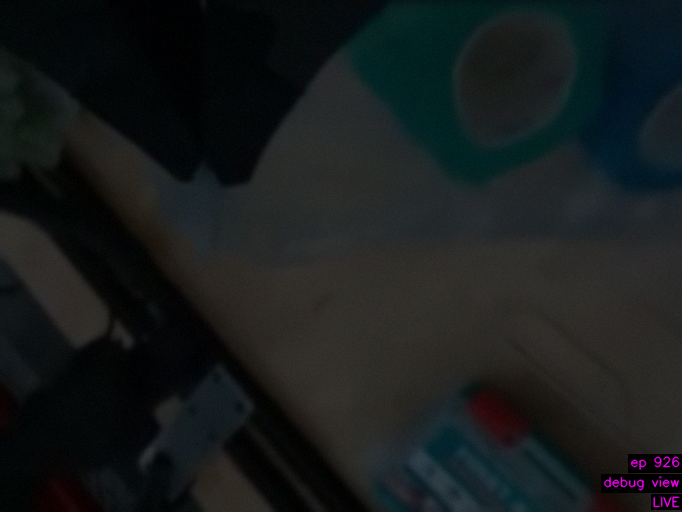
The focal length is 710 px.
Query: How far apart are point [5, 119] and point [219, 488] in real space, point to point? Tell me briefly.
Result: roughly 0.394 meters
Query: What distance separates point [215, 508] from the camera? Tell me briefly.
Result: About 0.700 meters from the camera.
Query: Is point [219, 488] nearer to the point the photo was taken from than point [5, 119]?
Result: No
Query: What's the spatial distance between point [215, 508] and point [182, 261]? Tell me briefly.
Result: approx 0.266 meters
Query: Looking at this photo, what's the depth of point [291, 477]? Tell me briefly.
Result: Roughly 0.604 meters from the viewpoint.
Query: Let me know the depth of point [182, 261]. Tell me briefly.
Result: 0.613 meters, roughly.
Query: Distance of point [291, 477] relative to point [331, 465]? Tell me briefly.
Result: approx 0.039 meters
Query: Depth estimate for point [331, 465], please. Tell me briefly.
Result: Depth: 0.592 meters.
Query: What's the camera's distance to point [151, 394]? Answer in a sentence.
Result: That's 0.569 meters.
